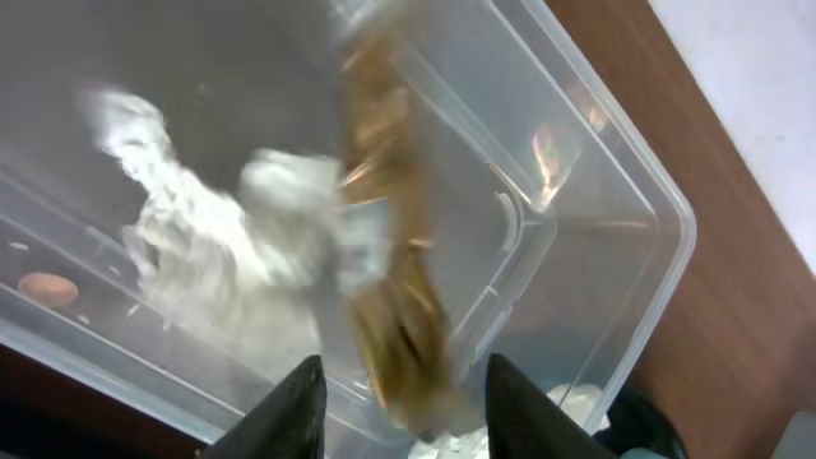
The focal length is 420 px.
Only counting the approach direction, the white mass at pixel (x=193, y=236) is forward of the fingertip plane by 4.4 in.
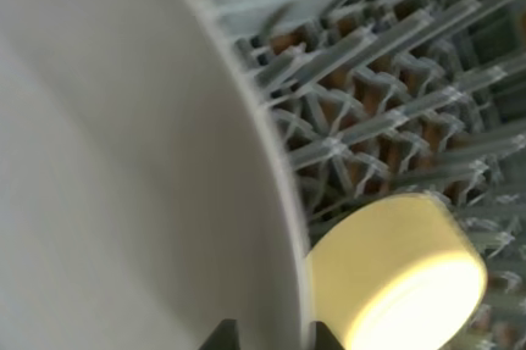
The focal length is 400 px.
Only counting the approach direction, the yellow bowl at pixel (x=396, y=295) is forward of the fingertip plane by 3.7 in.
